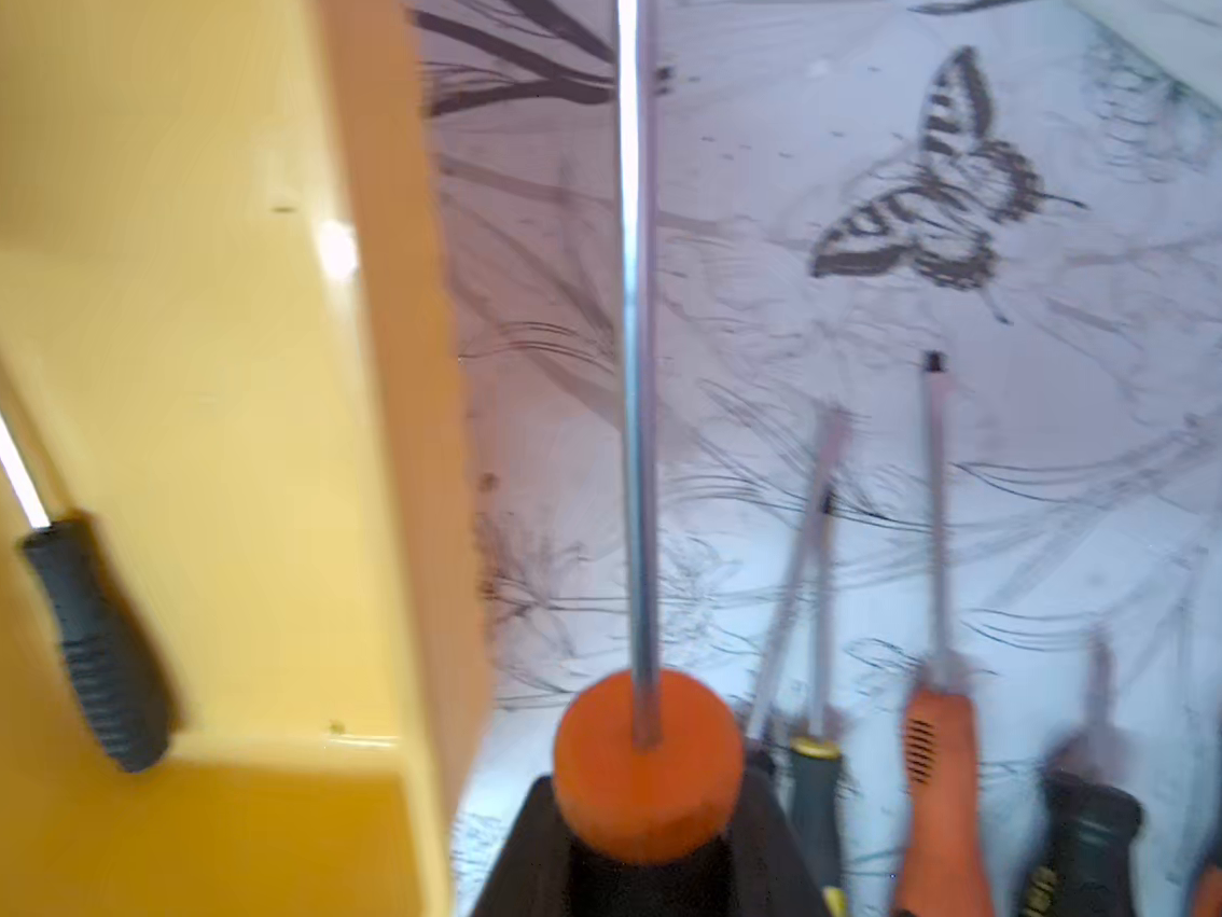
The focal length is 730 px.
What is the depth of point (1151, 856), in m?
0.227
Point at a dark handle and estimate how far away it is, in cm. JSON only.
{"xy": [122, 697], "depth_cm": 21.0}
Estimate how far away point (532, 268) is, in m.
0.249
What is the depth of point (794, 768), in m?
0.219
